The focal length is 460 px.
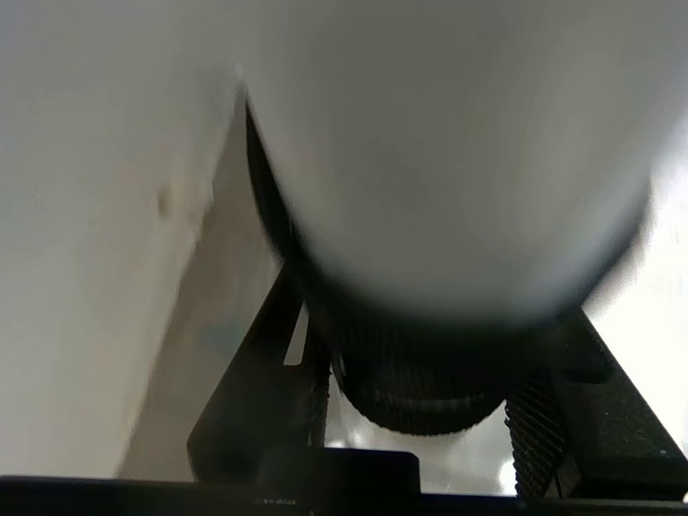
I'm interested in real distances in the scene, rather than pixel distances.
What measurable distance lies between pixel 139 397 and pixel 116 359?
0.072 feet

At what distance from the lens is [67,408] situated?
22.7 centimetres

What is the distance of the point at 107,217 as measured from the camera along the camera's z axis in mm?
242

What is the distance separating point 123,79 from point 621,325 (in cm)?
30.5

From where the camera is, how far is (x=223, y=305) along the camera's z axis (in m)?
0.24

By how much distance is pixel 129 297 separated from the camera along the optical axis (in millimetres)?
239

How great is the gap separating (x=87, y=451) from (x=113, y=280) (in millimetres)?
82

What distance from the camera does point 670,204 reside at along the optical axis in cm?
26.1

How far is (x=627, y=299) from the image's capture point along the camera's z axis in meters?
0.25

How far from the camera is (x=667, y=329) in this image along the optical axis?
250mm

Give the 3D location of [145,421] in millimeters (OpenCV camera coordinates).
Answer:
(-97, 80, 232)

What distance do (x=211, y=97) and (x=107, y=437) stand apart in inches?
7.18

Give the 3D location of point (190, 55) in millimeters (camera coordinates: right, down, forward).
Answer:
(-84, -112, 259)

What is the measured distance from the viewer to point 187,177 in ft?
0.82

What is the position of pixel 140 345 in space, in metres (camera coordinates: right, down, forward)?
(-0.101, 0.044, 0.237)

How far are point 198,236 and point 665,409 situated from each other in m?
0.27

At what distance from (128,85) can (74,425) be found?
17.4 cm

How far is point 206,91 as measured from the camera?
0.845ft
